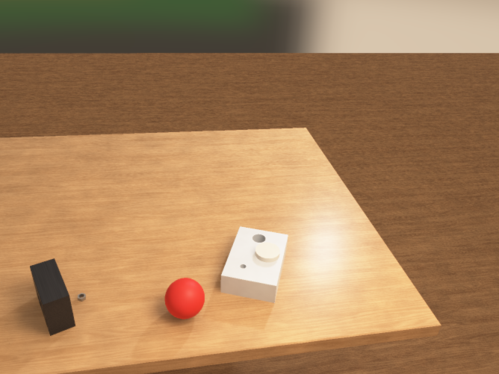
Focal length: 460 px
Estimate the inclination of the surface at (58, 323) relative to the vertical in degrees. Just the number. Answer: 0
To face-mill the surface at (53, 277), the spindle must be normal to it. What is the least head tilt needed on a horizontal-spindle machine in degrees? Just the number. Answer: 90
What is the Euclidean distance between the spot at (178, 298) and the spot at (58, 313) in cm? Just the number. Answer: 19
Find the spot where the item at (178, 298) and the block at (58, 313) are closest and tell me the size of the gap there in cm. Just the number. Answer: 14
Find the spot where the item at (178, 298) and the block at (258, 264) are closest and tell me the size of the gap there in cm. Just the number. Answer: 4
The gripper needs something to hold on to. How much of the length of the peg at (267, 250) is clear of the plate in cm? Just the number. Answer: 1
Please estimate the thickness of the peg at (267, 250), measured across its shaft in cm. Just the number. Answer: 5
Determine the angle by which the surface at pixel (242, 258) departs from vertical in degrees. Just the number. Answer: 90
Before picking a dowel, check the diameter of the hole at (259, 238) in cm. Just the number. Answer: 3
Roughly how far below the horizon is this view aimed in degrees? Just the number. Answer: 32
